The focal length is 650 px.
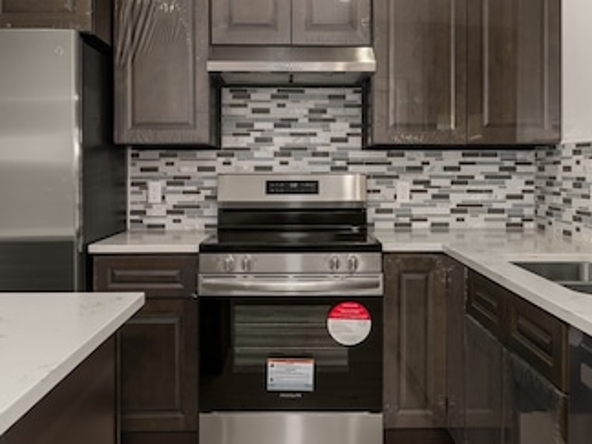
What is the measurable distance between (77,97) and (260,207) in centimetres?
106

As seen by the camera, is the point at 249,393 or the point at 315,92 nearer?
the point at 249,393

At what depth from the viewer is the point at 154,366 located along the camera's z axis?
9.51ft

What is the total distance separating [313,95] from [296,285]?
3.71 feet

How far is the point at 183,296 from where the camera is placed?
9.42 feet

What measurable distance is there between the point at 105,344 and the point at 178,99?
1.74m

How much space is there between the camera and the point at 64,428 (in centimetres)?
127

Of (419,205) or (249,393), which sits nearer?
(249,393)

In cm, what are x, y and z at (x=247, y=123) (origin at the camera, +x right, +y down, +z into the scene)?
(-26, -53, 342)

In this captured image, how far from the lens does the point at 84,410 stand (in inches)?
54.6

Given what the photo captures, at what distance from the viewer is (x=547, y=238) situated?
315 centimetres

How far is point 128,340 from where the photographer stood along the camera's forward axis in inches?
113

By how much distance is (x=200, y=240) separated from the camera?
3.01m

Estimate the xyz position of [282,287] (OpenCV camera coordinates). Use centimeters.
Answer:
(-6, 27, 277)

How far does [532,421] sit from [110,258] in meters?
1.79

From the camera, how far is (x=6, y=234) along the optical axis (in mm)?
2645

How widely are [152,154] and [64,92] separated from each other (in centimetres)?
86

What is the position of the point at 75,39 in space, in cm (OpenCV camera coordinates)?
(-89, -74, 261)

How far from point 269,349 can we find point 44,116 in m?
1.33

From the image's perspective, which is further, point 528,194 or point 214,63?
point 528,194

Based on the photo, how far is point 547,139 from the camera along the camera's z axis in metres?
3.11
